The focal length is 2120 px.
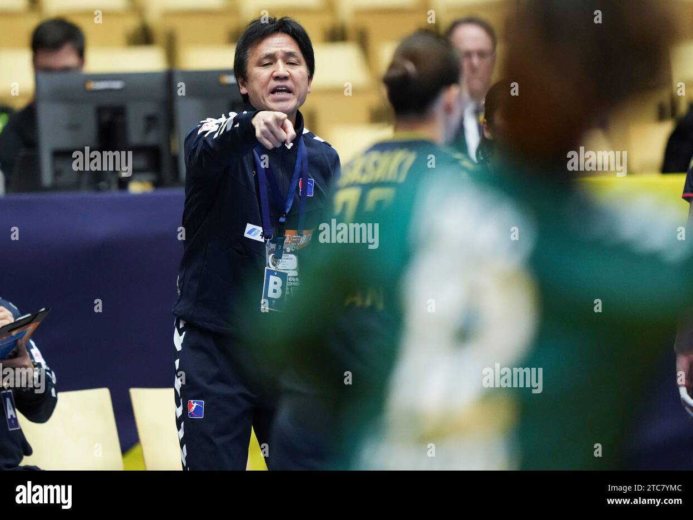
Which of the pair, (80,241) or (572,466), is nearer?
(572,466)

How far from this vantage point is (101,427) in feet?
25.5

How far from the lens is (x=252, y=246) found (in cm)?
588

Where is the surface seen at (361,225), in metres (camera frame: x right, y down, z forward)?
(0.04, -0.10, 5.82)

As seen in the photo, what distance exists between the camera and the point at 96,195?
25.8 feet

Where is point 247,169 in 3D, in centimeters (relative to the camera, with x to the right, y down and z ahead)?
(-28, -25, 590)

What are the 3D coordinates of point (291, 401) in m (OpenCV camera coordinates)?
(-0.15, 0.39, 5.93)

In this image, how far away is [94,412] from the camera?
775 cm

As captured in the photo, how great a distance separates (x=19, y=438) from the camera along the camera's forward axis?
686 cm

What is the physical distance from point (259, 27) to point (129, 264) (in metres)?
2.21

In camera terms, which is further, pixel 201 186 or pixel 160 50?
pixel 160 50

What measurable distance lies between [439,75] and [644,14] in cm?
104

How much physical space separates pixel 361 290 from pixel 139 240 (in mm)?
2214

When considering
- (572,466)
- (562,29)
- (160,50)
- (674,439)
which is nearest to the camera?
(562,29)

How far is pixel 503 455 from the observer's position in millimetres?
6136

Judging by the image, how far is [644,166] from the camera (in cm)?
679

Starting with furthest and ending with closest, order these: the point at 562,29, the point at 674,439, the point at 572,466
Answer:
the point at 674,439, the point at 572,466, the point at 562,29

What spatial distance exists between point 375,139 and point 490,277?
87 cm

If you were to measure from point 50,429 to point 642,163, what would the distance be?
246 centimetres

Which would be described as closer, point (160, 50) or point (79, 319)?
point (79, 319)

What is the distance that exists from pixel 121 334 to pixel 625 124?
2.72 m

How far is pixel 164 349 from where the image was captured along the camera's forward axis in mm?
7997

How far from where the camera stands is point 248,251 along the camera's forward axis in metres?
5.88
